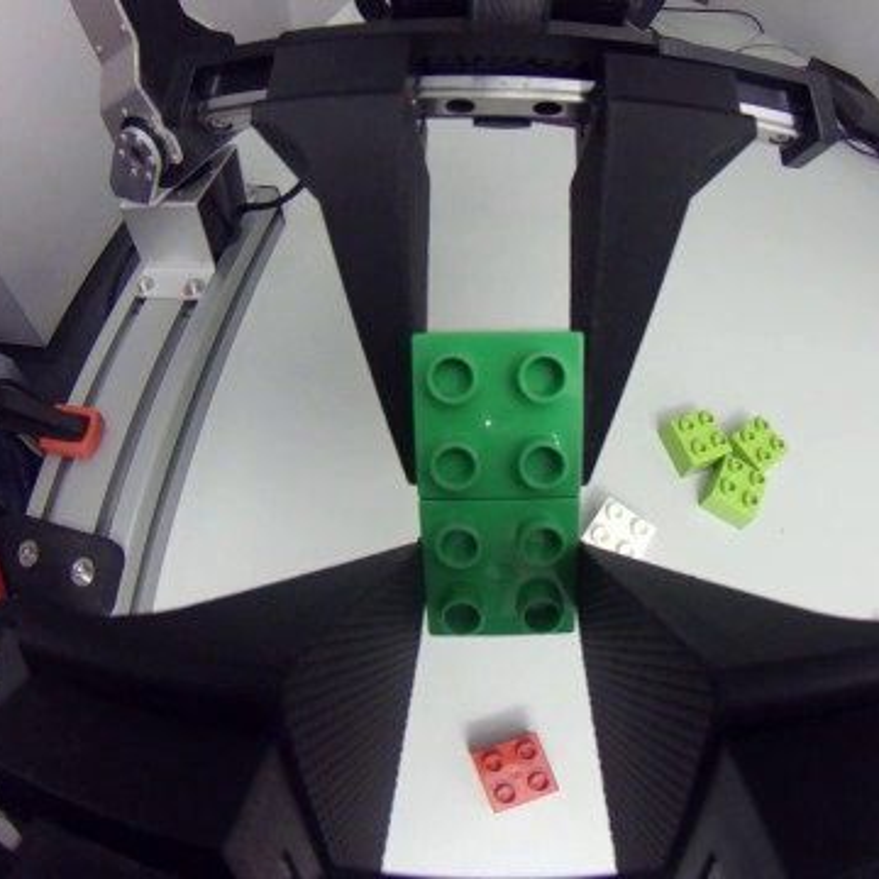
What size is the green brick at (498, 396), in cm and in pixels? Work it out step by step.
True span ~ 3.3 cm
Opposite edges: (498, 333), (498, 499)
Apparent span = 499 - 333 = 166 px
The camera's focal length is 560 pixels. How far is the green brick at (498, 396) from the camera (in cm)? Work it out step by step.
Depth = focal length * true span / apparent span = 560 * 3.3 / 166 = 11.1 cm
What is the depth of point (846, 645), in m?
0.042
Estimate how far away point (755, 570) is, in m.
0.297
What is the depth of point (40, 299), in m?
1.010
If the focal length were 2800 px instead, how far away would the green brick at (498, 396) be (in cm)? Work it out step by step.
Depth = focal length * true span / apparent span = 2800 * 3.3 / 166 = 55.7 cm
